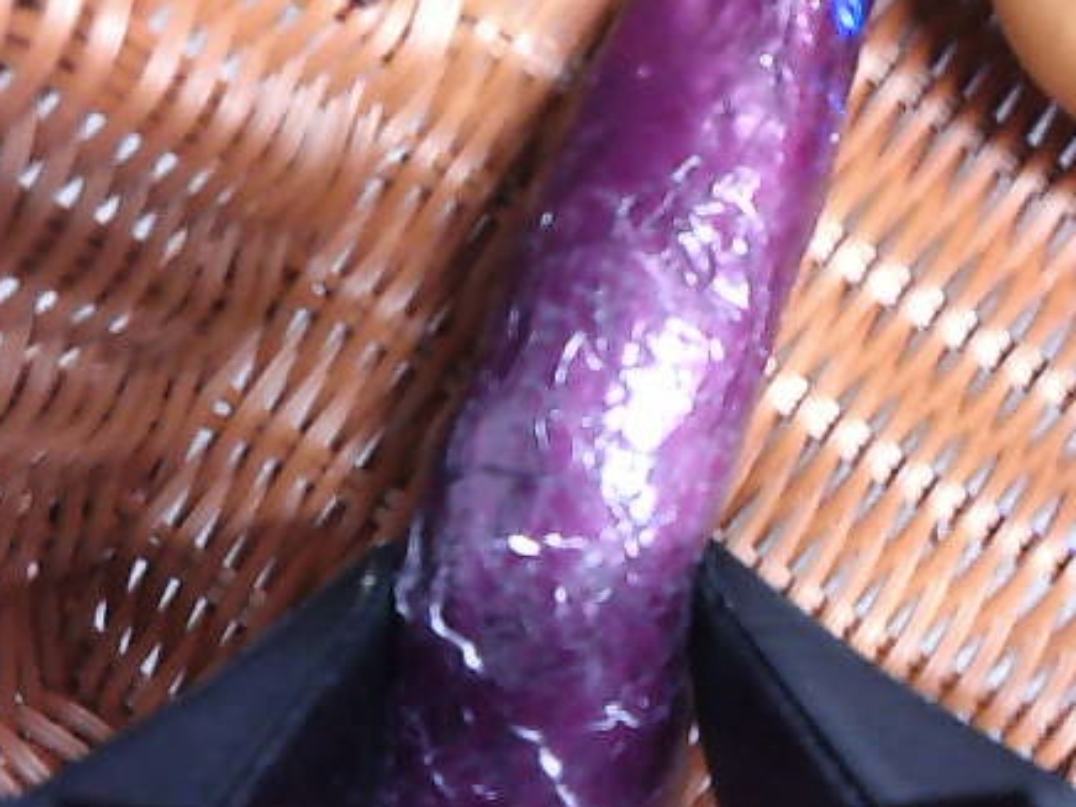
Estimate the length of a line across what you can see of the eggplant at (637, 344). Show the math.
Physical span ≈ 2.7 cm
Opposite edges: (500, 309), (760, 377)
Apparent span = √((760 - 500)² + (377 - 309)²) = 269 px
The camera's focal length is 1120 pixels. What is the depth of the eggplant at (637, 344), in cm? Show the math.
Distance = focal length · physical span / apparent span = 1120 · 2.7 / 269 = 11.2 cm
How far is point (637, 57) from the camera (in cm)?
11.7
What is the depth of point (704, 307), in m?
0.11
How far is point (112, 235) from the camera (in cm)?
14.2
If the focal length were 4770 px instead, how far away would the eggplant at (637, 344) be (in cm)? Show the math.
Distance = focal length · physical span / apparent span = 4770 · 2.7 / 269 = 47.9 cm
